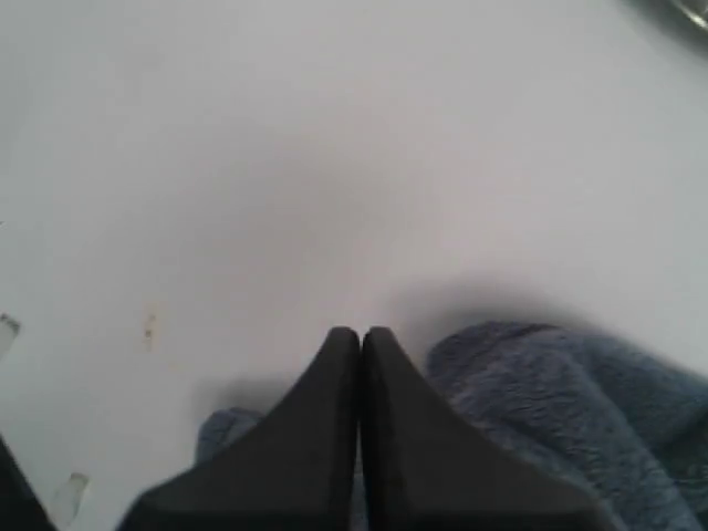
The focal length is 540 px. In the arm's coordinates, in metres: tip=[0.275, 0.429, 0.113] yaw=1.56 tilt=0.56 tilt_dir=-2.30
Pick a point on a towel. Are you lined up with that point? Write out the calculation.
Towel: pixel (575, 398)
Going straight down, the gripper lands at: (460, 333)
Gap right in the picture ≈ 0.041 m
Gap up in the picture ≈ -0.014 m
Picture right, in the arm's axes = (cos(yaw), sin(yaw)) = (cos(1.56), sin(1.56)) = (0.011, 1.000)
Picture up, in the arm's axes = (-sin(yaw), cos(yaw)) = (-1.000, 0.011)
Move = gap right * picture right + gap up * picture up = 0.041 * (0.011, 1.000) + (-0.014) * (-1.000, 0.011) = (0.014, 0.041) m
Goal = tip + move = (0.275, 0.429) + (0.014, 0.041) = (0.289, 0.470) m
Length of the move = sqrt(0.014^2 + 0.041^2) = 0.043 m
Lined up (within 0.02 m)? 0.043 >= 0.02, so no
